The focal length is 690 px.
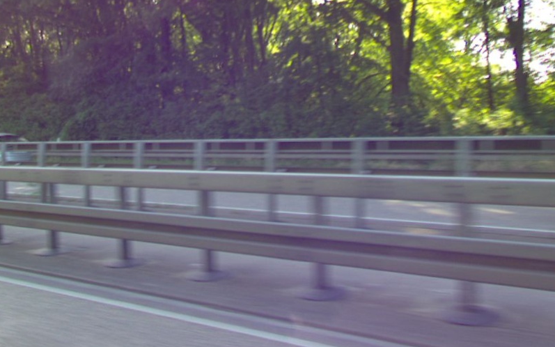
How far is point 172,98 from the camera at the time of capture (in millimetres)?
36263

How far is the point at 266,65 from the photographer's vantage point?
3333 cm

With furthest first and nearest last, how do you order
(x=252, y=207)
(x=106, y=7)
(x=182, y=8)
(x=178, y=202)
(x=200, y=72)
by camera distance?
(x=200, y=72) > (x=182, y=8) > (x=106, y=7) > (x=178, y=202) > (x=252, y=207)

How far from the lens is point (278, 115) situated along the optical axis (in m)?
28.1

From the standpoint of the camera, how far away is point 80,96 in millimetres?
34648

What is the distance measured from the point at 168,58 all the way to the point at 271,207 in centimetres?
2326

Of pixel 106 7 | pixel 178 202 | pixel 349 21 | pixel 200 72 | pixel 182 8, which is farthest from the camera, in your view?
pixel 200 72

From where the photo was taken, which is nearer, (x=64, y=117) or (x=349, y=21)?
(x=349, y=21)

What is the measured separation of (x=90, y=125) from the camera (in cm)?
3384

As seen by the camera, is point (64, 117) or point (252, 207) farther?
point (64, 117)

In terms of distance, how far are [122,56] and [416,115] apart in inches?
552

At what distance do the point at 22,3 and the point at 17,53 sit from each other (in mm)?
16090

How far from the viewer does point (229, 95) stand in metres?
30.2

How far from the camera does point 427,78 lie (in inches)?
1367

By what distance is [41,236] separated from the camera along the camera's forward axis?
9868mm

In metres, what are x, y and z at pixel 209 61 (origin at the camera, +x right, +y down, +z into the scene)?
(-3.06, -4.79, 30.37)

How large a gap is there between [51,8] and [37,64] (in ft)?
36.3

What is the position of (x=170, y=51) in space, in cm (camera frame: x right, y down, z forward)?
(-563, -620, 3597)

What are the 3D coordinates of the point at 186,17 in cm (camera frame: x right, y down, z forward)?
(-431, -716, 3214)

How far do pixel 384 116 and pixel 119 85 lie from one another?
545 inches

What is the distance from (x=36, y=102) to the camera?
37205 mm

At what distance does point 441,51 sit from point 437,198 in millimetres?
30186

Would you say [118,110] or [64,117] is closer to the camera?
[118,110]
